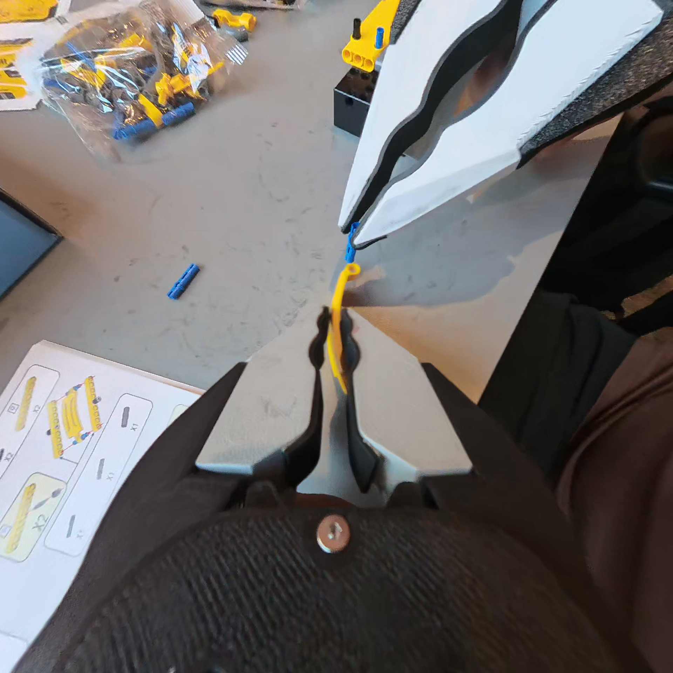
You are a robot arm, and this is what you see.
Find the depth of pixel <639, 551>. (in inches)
Roughly 6.2 inches.

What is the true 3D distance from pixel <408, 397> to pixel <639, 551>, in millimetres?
Roughly 197 millimetres.

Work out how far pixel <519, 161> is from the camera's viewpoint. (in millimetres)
Roughly 94 millimetres.

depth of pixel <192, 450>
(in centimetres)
Roughly 6.8 centimetres.

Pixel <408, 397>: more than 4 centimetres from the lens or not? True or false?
True.

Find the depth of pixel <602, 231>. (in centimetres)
Roughly 57.2 centimetres.

